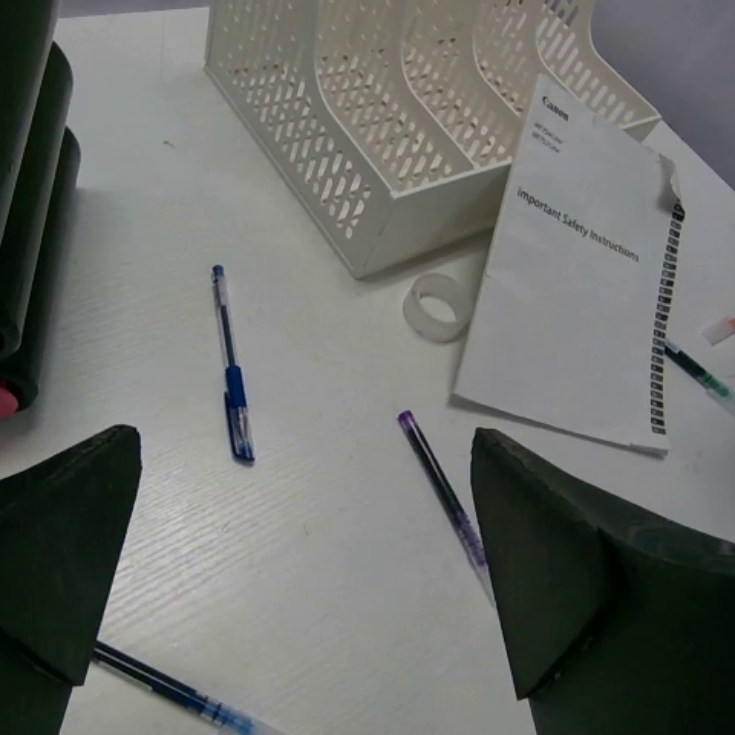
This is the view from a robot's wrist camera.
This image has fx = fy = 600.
Prompt: In image coordinates, is the blue pen @ (x=235, y=397) located right or left of the purple pen @ (x=460, y=519)?
(1) left
(2) right
Response: 1

Prompt: In the image, does the blue pen @ (x=235, y=397) appear up or down from the purple pen @ (x=460, y=519)?
(1) down
(2) up
Response: 2

